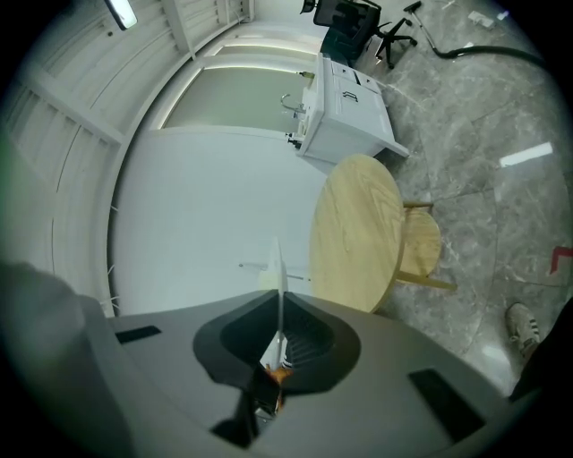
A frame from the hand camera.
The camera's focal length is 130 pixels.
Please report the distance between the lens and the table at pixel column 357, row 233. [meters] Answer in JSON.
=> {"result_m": 0.328}
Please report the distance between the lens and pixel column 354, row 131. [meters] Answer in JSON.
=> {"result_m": 0.710}
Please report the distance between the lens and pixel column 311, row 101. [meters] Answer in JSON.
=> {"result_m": 0.976}
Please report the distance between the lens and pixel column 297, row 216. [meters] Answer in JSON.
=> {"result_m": 1.081}
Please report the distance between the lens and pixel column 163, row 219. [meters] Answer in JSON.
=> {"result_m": 0.950}
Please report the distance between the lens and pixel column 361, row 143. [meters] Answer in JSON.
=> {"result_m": 0.813}
